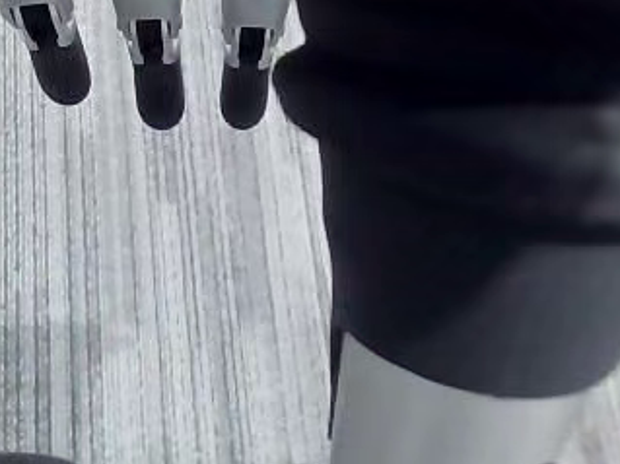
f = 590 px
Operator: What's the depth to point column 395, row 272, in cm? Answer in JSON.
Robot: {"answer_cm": 6.6}
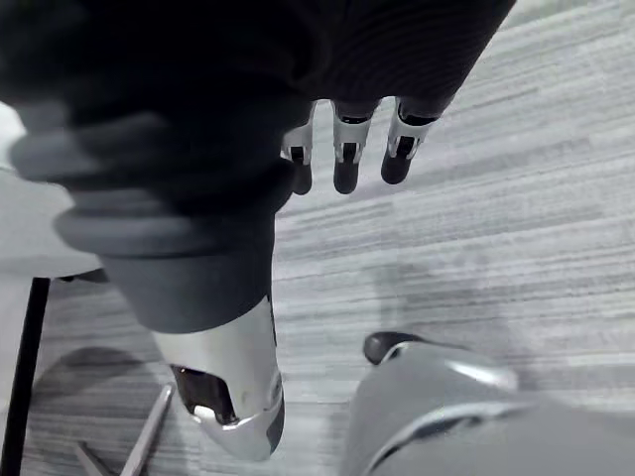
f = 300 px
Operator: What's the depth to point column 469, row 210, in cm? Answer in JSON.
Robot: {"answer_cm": 53.6}
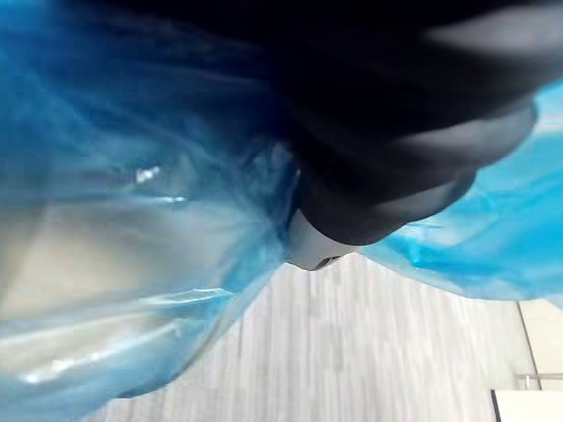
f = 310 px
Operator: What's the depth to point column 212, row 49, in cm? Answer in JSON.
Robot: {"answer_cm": 9.9}
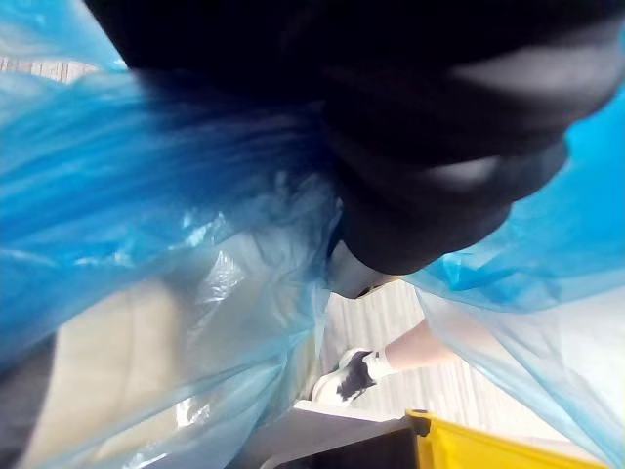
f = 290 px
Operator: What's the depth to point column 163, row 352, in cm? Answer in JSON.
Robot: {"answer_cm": 11.1}
